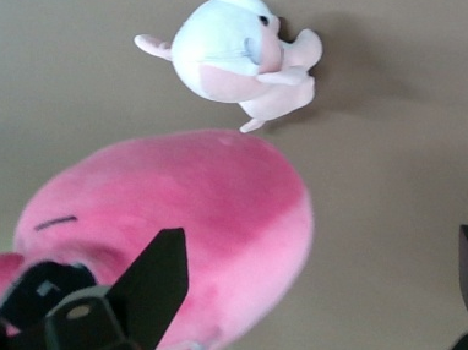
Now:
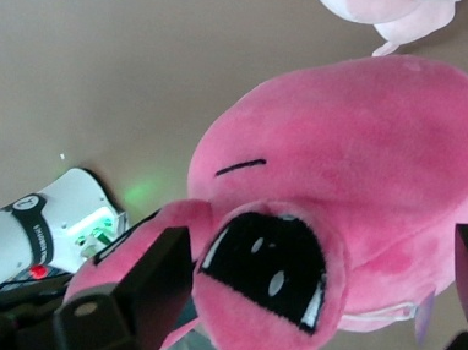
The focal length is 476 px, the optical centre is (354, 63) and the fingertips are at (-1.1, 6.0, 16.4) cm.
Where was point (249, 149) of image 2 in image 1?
[64, 208]
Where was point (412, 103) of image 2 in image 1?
[211, 171]
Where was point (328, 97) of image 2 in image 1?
[144, 164]
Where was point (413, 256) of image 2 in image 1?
[194, 300]
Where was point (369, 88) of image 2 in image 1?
[180, 158]
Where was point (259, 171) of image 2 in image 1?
[69, 227]
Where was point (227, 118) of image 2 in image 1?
[56, 180]
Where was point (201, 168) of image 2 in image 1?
[24, 224]
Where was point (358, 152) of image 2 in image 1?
[155, 211]
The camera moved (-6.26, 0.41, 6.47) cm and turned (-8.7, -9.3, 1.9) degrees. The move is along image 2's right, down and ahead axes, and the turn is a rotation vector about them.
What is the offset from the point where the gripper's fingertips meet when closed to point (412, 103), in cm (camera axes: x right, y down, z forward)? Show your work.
Match in image 1: (211, 171)
Lens distortion: small
With the camera's turn undone = (211, 171) rotated by (8.7, 9.3, -1.9) degrees = (297, 98)
Parallax in x = 297 - 412 = -115 px
Pixels from centre = 297 - 354 = -57 px
Depth = (focal length * move right - pixels from centre * move ahead) / parallax = (476 * (-6.26) - (-57) * 6.47) / (-115) = (-2979.76 - (-368.79)) / (-115) = -2610.97 / (-115) = 22.7 cm
Right of the camera = (x - centre x) * depth / focal length = (412 - 354) * 22.7 / 476 = 2.8 cm
Down from the camera = (y - centre y) * depth / focal length = (103 - 63) * 22.7 / 476 = 1.9 cm
From the fingertips = (right, down, depth) - fingertips = (2.8, 1.9, 22.7) - (-1.1, 6.0, 16.4) = (3.9, -4.1, 6.3) cm
Between the fingers? no
